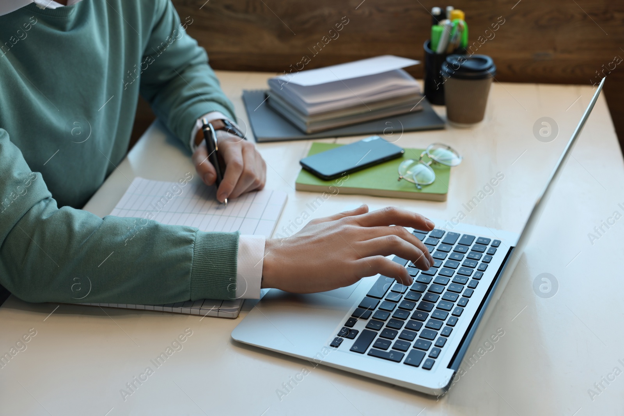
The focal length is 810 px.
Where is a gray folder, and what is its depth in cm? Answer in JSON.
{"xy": [288, 131], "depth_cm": 121.3}
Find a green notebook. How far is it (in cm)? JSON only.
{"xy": [376, 179], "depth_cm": 107.2}
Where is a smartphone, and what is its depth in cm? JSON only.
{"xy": [351, 157], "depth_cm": 111.1}
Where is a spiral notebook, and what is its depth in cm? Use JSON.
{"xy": [204, 219], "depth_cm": 99.9}
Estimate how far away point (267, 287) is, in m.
0.879
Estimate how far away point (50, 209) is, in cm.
89.1
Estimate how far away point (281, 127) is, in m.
1.224
